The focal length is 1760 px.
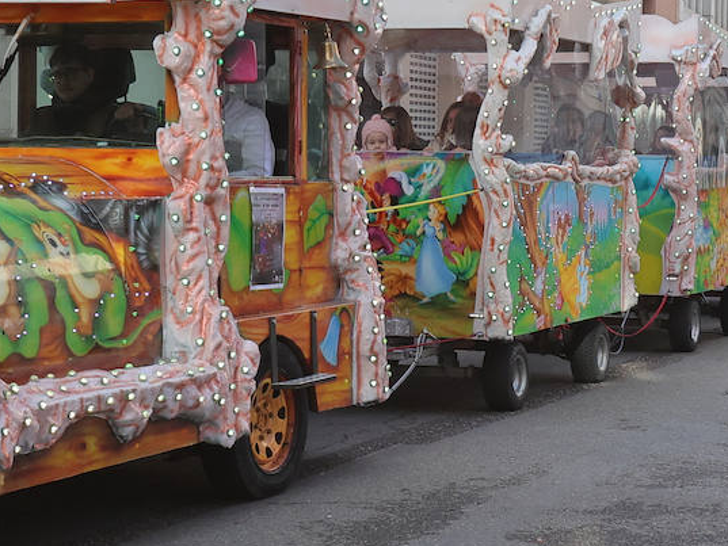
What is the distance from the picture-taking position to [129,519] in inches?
306

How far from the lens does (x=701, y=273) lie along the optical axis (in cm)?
1542

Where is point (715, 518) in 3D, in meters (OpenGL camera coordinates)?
(1.52, -1.07, -7.92)

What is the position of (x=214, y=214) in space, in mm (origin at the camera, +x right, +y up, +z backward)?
(-630, 246, -7416)

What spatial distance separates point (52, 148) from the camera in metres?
7.50

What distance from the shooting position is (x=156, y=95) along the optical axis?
291 inches

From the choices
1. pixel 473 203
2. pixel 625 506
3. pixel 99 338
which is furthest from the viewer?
pixel 473 203

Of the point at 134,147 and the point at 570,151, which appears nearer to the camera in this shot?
the point at 134,147

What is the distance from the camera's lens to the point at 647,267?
1478 cm

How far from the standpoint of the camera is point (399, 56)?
13.2 metres

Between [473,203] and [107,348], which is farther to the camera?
[473,203]

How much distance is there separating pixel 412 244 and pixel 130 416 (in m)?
4.45

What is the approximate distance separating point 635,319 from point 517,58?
4.86 meters

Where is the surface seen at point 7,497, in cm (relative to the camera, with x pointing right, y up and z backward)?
(-166, -105, -813)

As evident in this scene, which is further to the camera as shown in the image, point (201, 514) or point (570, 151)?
point (570, 151)

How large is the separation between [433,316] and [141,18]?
13.6 ft

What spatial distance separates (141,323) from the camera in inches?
281

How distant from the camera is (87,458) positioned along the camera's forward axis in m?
6.77

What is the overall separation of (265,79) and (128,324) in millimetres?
1594

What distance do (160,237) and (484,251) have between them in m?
4.03

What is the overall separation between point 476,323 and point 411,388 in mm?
1860

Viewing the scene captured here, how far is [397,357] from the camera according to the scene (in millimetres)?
10931

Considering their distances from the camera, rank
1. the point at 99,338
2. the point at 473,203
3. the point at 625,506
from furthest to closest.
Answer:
1. the point at 473,203
2. the point at 625,506
3. the point at 99,338
